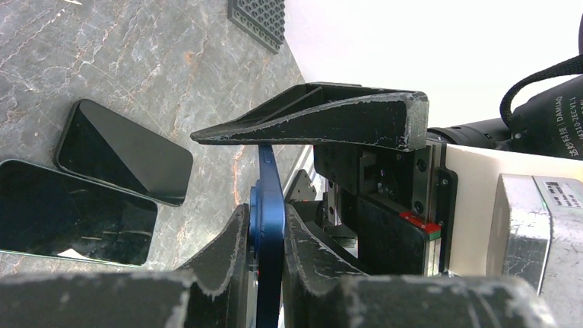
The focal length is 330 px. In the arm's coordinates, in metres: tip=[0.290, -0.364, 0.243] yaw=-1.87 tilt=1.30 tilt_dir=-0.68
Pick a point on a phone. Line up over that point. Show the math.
Phone: at (50, 214)
Going straight down, the gripper lands at: (58, 226)
Error right in the image ≈ -0.007 m
Error up in the image ≈ 0.009 m
Image right, in the arm's axes = (cos(yaw), sin(yaw)) = (cos(-1.87), sin(-1.87)) = (-0.295, -0.956)
Image up, in the arm's axes = (-sin(yaw), cos(yaw)) = (0.956, -0.295)
Move = error right × image right + error up × image up = -0.007 × (-0.295, -0.956) + 0.009 × (0.956, -0.295) = (0.011, 0.004) m
Goal = tip + move = (0.290, -0.364) + (0.011, 0.004) = (0.301, -0.360) m
Length of the move = √(0.011² + 0.004²) = 0.012 m
Lined up before the move (within 0.02 m)? 0.012 < 0.02, so yes
